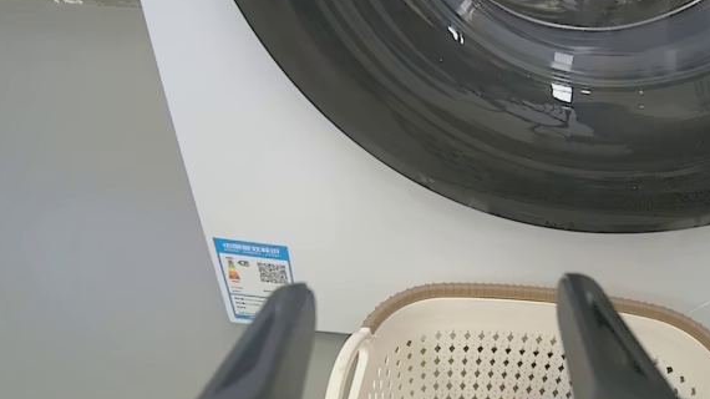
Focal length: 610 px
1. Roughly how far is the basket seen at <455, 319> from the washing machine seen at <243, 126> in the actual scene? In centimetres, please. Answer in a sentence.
The distance of the basket seen at <455, 319> from the washing machine seen at <243, 126> is about 21.9 centimetres.
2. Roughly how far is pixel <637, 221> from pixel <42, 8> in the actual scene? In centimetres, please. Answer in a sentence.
The distance of pixel <637, 221> from pixel <42, 8> is about 112.0 centimetres.
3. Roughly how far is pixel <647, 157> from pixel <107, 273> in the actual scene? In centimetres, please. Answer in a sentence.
The distance of pixel <647, 157> from pixel <107, 273> is about 54.2 centimetres.
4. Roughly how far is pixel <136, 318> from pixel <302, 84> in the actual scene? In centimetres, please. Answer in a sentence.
The distance of pixel <136, 318> from pixel <302, 84> is about 35.0 centimetres.
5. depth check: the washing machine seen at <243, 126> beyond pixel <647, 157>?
yes
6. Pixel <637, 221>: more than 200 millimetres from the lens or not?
yes
